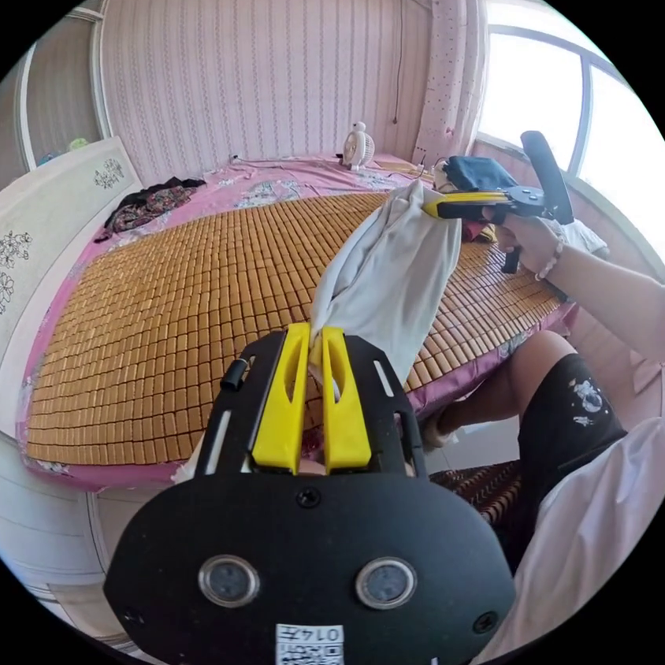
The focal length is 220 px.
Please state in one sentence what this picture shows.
A person uses two hand-held grippers with yellow jaws to hold a pale piece of fabric above a bed covered with a brown tiled mat.

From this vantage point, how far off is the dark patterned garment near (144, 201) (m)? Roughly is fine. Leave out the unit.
0.85

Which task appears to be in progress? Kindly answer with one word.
Folding

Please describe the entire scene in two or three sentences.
The scene is a bedroom with pink striped walls, a bright window and a bed with pink bedding beneath a brown tiled mat. A person seated beside the bed holds a pale cloth between two black and yellow grippers. A small white fan and some dark patterned fabric rest on the far part of the bed.

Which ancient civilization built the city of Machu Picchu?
The Inca civilization built Machu Picchu.

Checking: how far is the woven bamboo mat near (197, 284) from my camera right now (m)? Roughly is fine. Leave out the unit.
0.53

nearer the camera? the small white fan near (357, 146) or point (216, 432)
point (216, 432)

